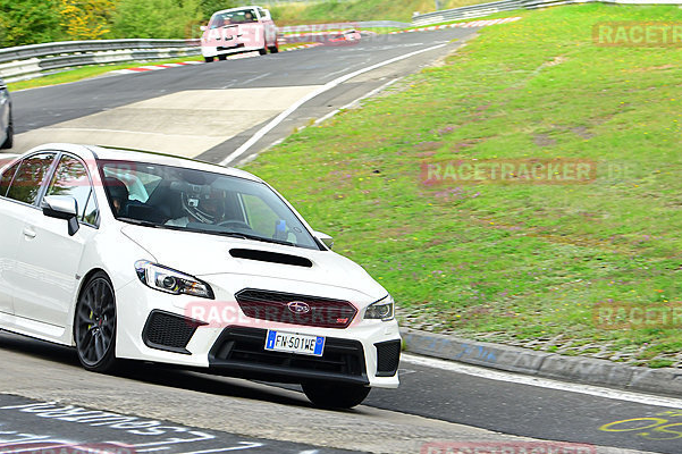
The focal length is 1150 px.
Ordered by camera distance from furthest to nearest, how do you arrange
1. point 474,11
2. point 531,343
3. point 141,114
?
point 474,11
point 141,114
point 531,343

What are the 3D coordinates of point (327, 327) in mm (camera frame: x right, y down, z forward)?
(-90, 658, 7574)

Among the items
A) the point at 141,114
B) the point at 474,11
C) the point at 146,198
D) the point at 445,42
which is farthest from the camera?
the point at 474,11

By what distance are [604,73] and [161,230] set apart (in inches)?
624

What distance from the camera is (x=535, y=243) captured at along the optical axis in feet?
41.4

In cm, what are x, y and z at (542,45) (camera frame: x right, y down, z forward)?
(466, -418, 2673)

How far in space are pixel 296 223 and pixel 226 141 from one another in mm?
11343

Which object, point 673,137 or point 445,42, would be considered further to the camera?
point 445,42

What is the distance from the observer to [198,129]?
2136 cm

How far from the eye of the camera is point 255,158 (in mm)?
18332

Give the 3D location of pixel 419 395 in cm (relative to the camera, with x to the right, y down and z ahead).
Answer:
(58, 124, 855)

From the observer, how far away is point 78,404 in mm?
6197

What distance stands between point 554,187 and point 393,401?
7.06m

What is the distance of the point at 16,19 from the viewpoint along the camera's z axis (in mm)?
44285

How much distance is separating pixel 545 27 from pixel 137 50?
64.8 ft

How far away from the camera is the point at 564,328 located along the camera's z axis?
10056mm

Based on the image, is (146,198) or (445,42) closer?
(146,198)

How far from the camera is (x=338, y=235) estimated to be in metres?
13.7

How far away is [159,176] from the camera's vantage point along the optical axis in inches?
337

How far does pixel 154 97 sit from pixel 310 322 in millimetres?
19549

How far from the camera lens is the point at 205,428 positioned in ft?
19.3

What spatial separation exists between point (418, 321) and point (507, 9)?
4519 cm
